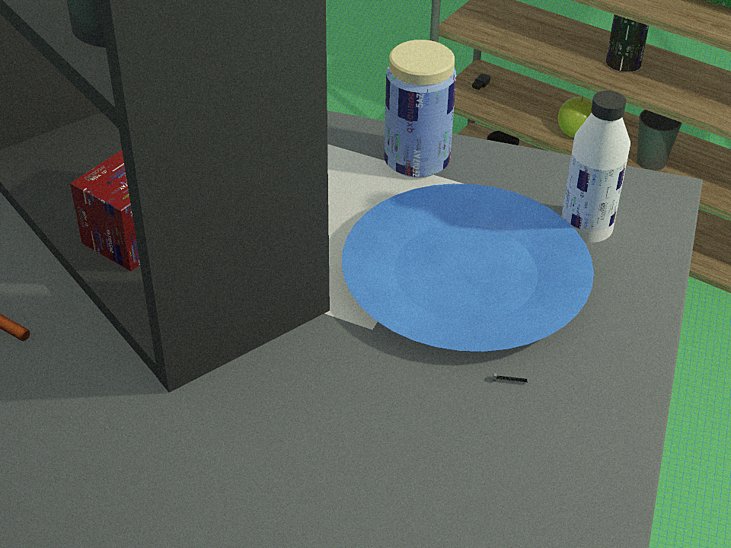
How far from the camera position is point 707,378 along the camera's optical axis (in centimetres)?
207.9

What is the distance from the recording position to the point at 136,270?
1076 mm

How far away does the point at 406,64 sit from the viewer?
3.730ft

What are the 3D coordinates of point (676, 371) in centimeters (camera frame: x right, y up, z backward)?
(55.8, -17.4, -209.2)

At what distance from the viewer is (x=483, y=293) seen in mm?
1079

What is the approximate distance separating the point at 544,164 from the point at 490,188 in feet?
0.295

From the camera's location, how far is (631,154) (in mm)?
2270

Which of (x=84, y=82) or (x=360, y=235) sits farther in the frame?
(x=360, y=235)

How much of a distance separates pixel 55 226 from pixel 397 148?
0.348 m

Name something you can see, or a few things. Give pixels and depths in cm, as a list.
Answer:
- bottle (597, 169): 108.2 cm
- plate (467, 267): 110.5 cm

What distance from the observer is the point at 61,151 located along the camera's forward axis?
3.969 ft

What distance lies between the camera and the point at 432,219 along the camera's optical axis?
1.152 metres

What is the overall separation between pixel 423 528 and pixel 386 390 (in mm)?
144

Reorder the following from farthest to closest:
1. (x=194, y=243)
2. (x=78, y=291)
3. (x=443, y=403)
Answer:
(x=78, y=291) > (x=443, y=403) > (x=194, y=243)

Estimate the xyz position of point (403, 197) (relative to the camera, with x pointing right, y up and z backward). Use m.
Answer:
(0.038, 0.076, -1.165)

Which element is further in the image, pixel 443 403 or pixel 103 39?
pixel 443 403

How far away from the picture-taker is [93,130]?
1238mm

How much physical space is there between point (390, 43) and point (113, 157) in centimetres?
190.4
